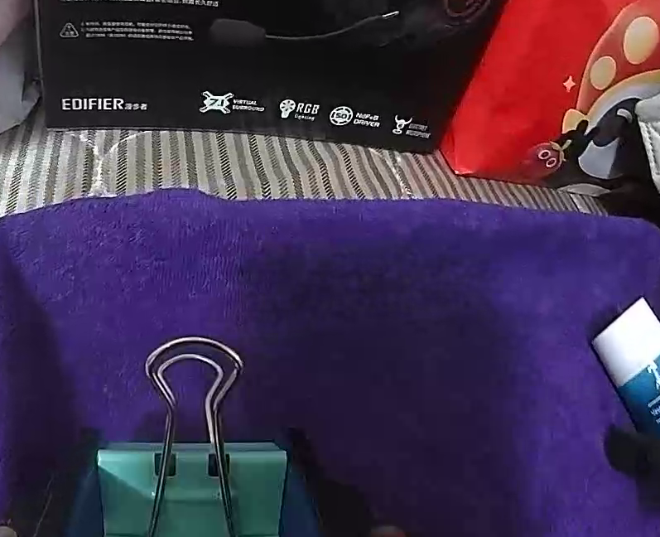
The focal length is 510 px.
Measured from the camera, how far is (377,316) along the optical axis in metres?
0.191

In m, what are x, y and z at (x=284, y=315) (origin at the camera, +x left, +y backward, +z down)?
(0.016, -0.174, 0.016)

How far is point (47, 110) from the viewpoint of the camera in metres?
0.199

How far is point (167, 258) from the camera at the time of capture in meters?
0.151

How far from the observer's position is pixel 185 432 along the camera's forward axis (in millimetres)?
141

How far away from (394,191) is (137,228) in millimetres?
148

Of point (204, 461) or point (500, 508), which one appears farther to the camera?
point (500, 508)

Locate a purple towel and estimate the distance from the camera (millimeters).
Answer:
[364,316], 188 millimeters

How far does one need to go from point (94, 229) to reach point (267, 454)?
8.7 centimetres

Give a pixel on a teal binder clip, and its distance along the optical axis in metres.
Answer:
(190, 511), 0.093 metres

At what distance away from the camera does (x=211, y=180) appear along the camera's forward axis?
221 millimetres

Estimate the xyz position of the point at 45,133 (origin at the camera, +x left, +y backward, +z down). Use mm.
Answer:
(131, -208, -68)

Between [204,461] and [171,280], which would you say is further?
[171,280]

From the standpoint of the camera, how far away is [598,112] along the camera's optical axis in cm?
25.3

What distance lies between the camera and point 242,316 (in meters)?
0.167

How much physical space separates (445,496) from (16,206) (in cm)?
19.9

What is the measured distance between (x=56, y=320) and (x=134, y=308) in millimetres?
25

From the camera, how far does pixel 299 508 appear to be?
0.288 feet

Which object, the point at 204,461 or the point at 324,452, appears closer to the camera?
the point at 204,461
